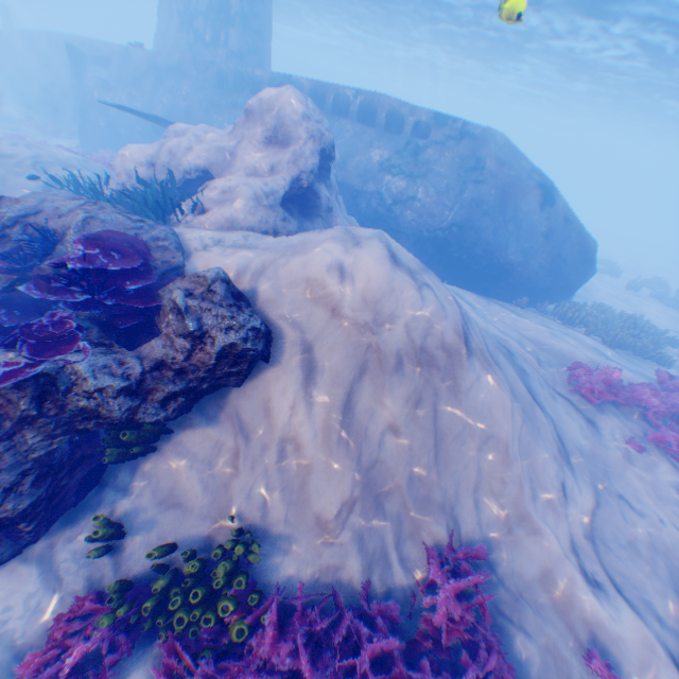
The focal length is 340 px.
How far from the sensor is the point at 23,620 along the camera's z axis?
418cm

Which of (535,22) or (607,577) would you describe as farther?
(535,22)

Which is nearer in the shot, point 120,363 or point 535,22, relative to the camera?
point 120,363

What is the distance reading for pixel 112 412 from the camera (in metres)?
4.29

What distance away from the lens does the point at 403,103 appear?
14422 millimetres

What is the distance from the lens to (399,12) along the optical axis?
25.6 metres

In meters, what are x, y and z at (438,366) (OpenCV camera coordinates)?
(1.59, 0.43, 5.43)

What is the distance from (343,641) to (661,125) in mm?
60778

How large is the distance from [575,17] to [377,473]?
26.8 m

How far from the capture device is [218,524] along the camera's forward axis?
4930mm

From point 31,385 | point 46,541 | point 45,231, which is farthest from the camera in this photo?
point 45,231

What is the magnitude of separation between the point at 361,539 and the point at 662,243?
233 feet

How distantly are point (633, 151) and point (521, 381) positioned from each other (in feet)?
337

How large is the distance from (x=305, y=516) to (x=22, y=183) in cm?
1323

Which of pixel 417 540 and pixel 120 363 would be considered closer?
pixel 120 363

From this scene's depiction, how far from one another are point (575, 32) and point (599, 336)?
19665 millimetres

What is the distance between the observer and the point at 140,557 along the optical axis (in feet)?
15.4

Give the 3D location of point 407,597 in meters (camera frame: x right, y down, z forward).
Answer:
(1.03, 3.88, 5.09)

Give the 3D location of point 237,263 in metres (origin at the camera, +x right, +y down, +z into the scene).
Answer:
(-1.80, -1.33, 5.97)

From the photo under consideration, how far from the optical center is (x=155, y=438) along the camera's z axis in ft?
17.1

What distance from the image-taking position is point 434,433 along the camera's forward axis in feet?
17.5

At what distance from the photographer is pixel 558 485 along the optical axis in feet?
21.2

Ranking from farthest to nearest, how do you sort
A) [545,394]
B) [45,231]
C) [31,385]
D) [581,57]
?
[581,57], [545,394], [45,231], [31,385]
